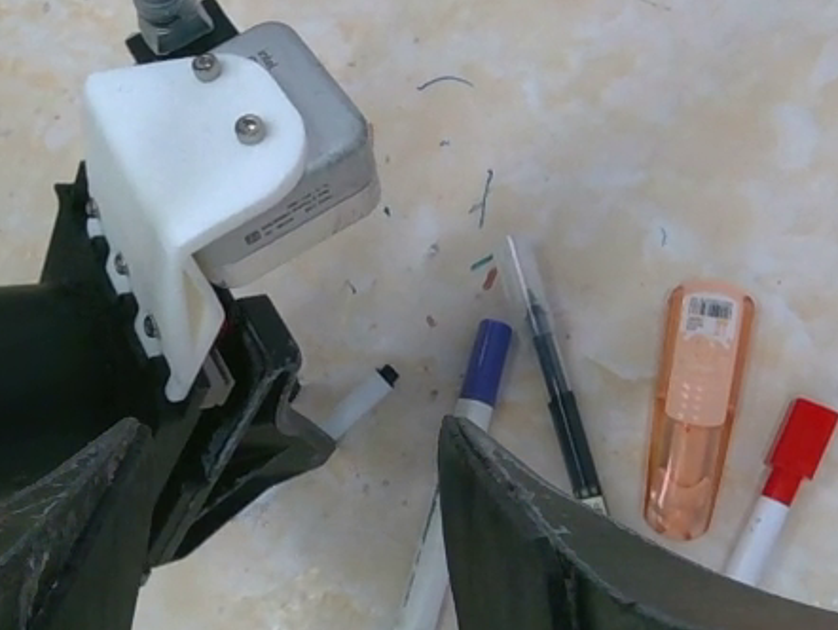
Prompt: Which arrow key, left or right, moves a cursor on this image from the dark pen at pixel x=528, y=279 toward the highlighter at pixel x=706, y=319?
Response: right

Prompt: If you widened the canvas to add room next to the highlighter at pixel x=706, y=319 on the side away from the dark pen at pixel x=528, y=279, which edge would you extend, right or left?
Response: right

